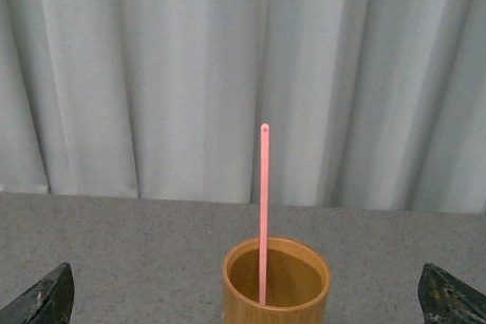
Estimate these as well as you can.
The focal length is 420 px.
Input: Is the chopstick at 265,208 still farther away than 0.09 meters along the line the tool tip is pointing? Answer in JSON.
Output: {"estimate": true}
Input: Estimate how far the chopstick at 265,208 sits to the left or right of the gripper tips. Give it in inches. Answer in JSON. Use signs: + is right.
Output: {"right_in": 1.7}
